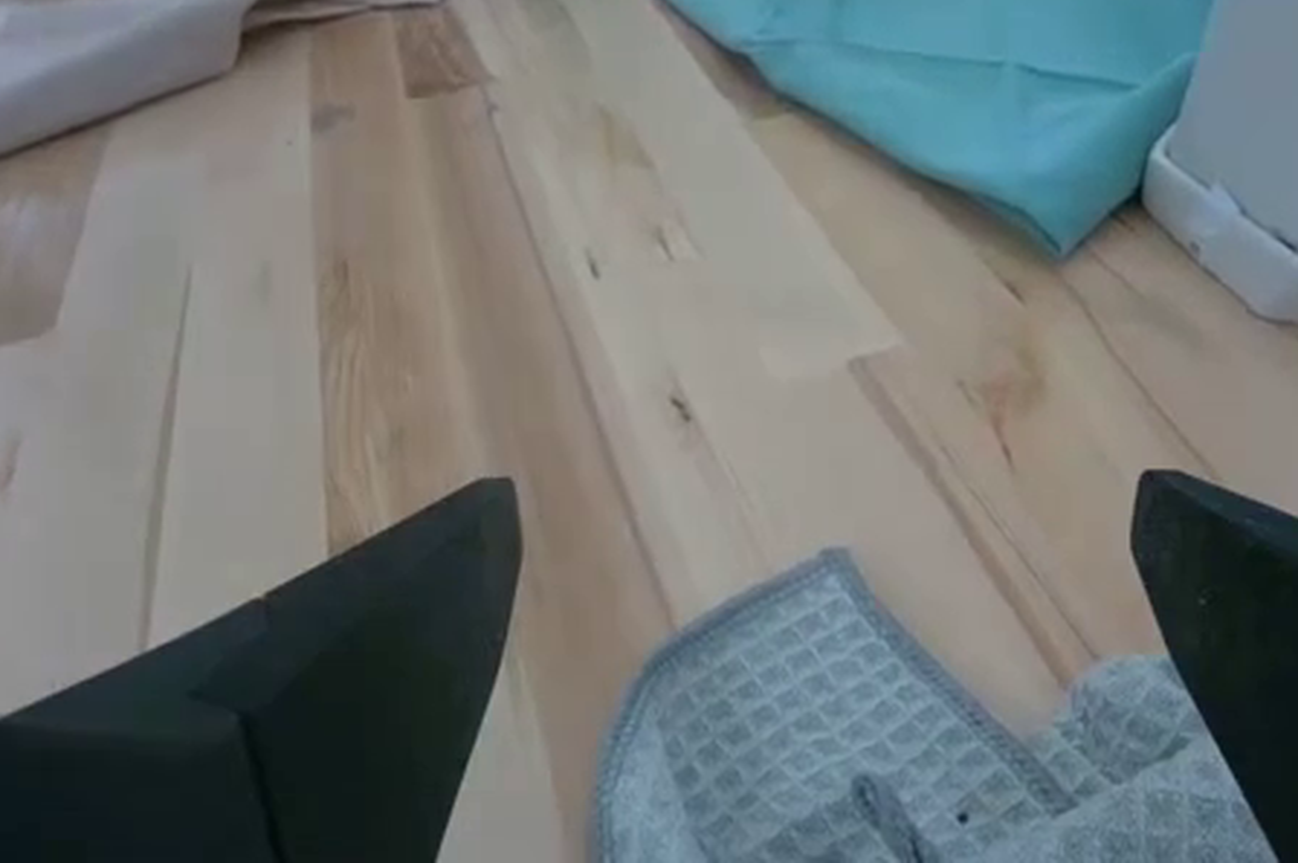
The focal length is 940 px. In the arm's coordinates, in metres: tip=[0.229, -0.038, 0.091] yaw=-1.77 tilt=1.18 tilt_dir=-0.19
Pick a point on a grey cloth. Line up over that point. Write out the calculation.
Grey cloth: at (804, 745)
Where the gripper would land: (804, 820)
Error right in the image ~ 0.001 m
Error up in the image ~ 0.016 m
Image right, in the arm's axes = (cos(yaw), sin(yaw)) = (cos(-1.77), sin(-1.77)) = (-0.198, -0.980)
Image up, in the arm's axes = (-sin(yaw), cos(yaw)) = (0.980, -0.198)
Move = error right * image right + error up * image up = 0.001 * (-0.198, -0.980) + 0.016 * (0.980, -0.198) = (0.015, -0.004) m
Target = tip + move = (0.229, -0.038) + (0.015, -0.004) = (0.244, -0.042) m
Length of the move = sqrt(0.015**2 + (-0.004)**2) = 0.016 m
Lined up before moving (within 0.02 m)? 0.016 < 0.02, so yes
